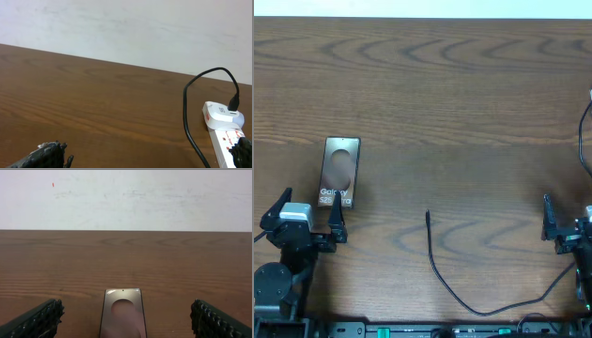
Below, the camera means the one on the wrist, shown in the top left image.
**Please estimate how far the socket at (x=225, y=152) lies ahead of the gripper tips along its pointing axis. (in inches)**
The gripper's remaining advance to be level with the socket at (x=225, y=152) is 6.0 in.

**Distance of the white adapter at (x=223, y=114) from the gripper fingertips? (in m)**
Measured from the fingertips, the white adapter at (x=223, y=114) is 0.279 m away.

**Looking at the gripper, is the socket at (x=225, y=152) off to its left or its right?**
With the gripper as reference, the socket at (x=225, y=152) sits to the right.

